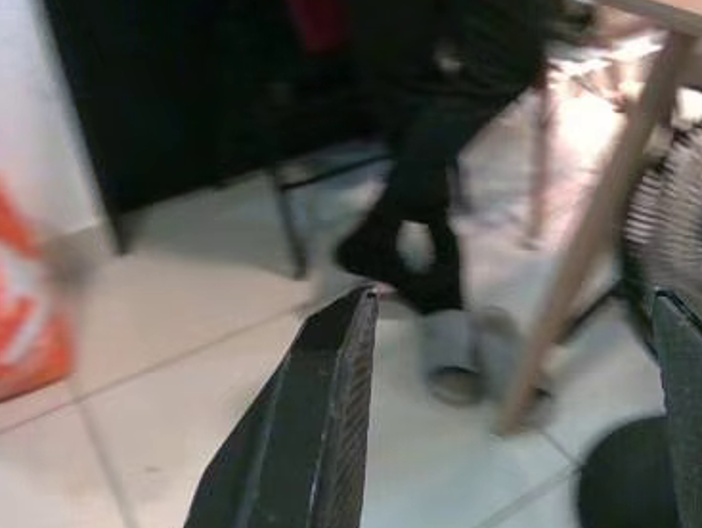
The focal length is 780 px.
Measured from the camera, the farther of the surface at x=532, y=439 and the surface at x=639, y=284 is the surface at x=532, y=439.
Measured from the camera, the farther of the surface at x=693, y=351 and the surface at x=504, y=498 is the surface at x=504, y=498.
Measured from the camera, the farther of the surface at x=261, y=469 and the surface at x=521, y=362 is the surface at x=521, y=362.
